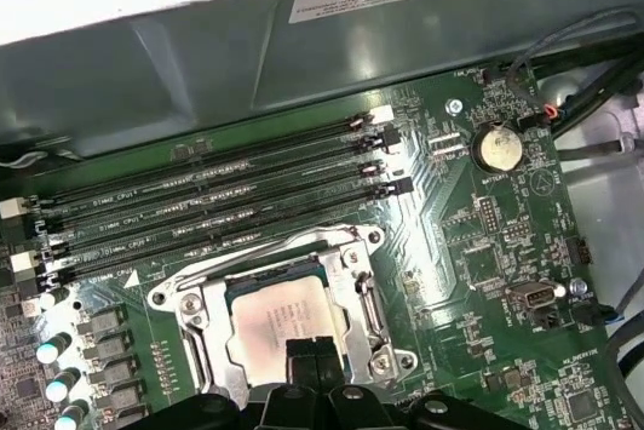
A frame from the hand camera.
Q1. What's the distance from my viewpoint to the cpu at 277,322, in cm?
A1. The cpu at 277,322 has a depth from the camera of 19.4 centimeters.

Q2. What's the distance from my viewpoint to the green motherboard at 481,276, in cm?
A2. The green motherboard at 481,276 has a depth from the camera of 21.5 centimeters.

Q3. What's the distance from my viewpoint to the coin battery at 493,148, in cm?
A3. The coin battery at 493,148 has a depth from the camera of 21.3 centimeters.

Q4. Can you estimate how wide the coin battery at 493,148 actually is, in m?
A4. Edge to edge, the coin battery at 493,148 spans 0.024 meters.

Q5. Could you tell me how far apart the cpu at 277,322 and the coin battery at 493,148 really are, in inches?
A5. distance from the cpu at 277,322 to the coin battery at 493,148 is roughly 4.8 inches

